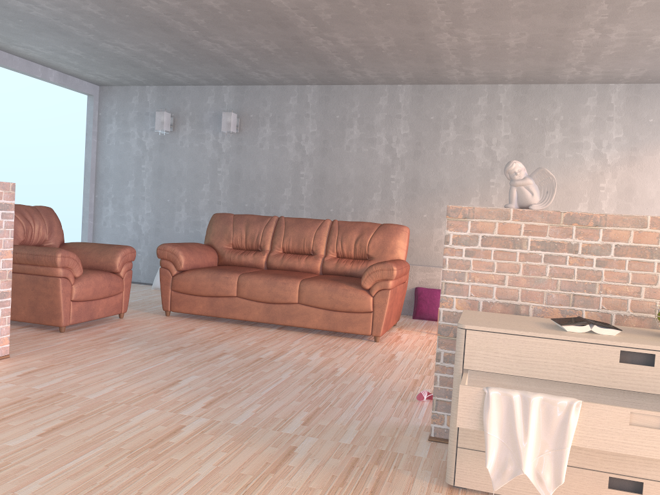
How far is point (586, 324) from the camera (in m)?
2.089
